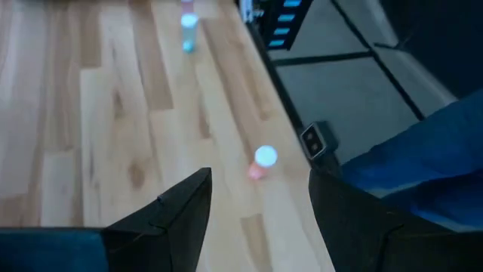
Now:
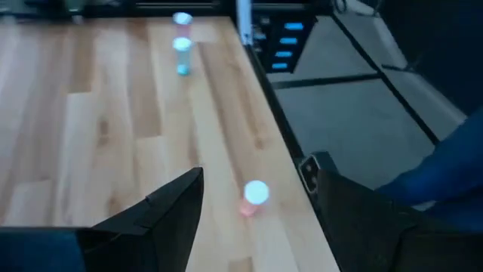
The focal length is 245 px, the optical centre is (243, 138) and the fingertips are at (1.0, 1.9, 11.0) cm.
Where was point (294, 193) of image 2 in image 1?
[296, 158]
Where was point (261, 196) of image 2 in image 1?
[271, 158]
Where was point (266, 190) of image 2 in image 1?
[275, 153]
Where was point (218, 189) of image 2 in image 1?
[228, 155]
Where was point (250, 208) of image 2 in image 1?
[258, 172]
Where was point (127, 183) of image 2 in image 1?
[145, 151]
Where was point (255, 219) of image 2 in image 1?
[263, 181]
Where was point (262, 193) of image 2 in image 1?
[271, 156]
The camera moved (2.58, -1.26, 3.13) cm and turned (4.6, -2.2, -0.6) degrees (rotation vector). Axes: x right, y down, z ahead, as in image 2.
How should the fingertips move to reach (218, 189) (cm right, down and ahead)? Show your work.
In image 1: (228, 155)
Lens distortion: small
With the camera's turn undone = (228, 155) rotated by (-4.6, 2.2, 0.6) degrees = (237, 175)
Disparity in x = 237 − 218 = 19 px
Pixels from centre = 237 − 243 = -6 px
Depth = (focal length × move right − pixels from centre × move ahead) / disparity = (245 × 2.58 − (-6) × 3.13) / 19 = (632.1 − (-18.78)) / 19 = 650.88 / 19 = 34.3 cm
Right of the camera = (x − centre x) × depth / focal length = (218 − 243) × 34.3 / 245 = -3.5 cm
Down from the camera = (y − centre y) × depth / focal length = (189 − 138) × 34.3 / 245 = 7.1 cm
From the fingertips = (right, down, depth) − fingertips = (-3.5, 7.1, 34.3) − (1.0, 1.9, 11.0) = (-4.5, 5.2, 23.3) cm
Between the fingers? no
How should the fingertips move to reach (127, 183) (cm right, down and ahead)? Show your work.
In image 1: (145, 151)
Lens distortion: small
With the camera's turn undone = (145, 151) rotated by (-4.6, 2.2, 0.6) degrees = (155, 170)
Disparity in x = 155 − 127 = 28 px
Pixels from centre = 155 − 243 = -88 px
Depth = (focal length × move right − pixels from centre × move ahead) / disparity = (245 × 2.58 − (-88) × 3.13) / 28 = (632.1 − (-275.44)) / 28 = 907.54 / 28 = 32.4 cm
Right of the camera ≈ -15.5 cm
Down from the camera ≈ 6.0 cm
From the fingertips = (right, down, depth) − fingertips = (-15.5, 6.0, 32.4) − (1.0, 1.9, 11.0) = (-16.5, 4.1, 21.4) cm
Between the fingers? no
